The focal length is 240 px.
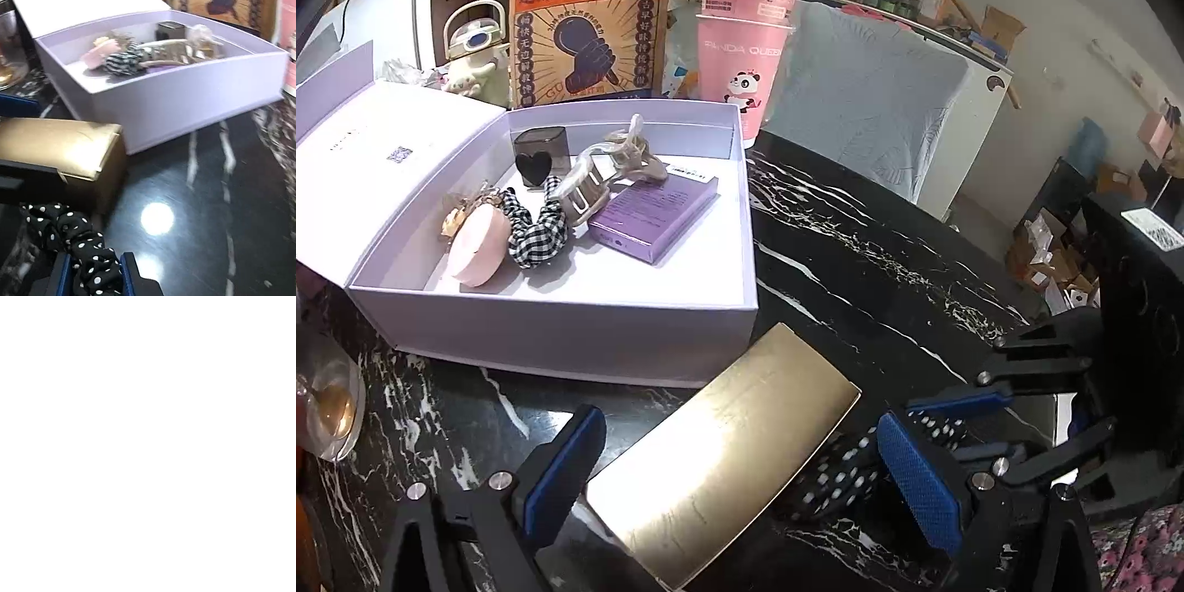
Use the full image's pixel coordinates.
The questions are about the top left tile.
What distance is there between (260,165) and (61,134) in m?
0.146

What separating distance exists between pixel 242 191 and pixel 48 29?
31.0 cm

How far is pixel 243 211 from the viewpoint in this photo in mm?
145

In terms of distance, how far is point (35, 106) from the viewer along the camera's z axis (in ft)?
0.581

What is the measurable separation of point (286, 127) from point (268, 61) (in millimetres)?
64

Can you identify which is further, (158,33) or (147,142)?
(158,33)

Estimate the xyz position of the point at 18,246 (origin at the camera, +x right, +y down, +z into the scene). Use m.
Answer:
(-0.081, 0.061, 0.126)

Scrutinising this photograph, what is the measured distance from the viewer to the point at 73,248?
0.107m

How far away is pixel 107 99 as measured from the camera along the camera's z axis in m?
0.147

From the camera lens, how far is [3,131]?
148 millimetres

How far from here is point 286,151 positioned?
0.188m

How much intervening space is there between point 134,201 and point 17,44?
288 mm

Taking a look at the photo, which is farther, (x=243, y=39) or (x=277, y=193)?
(x=243, y=39)

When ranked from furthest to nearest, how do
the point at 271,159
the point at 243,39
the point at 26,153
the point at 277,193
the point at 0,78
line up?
1. the point at 0,78
2. the point at 243,39
3. the point at 271,159
4. the point at 277,193
5. the point at 26,153

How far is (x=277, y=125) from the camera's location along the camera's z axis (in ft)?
0.704

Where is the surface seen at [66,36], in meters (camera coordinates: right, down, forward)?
(-0.104, -0.163, 0.302)

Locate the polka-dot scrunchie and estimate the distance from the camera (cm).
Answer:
(89,265), 9.6 cm

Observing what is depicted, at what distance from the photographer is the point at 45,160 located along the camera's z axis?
0.417 feet
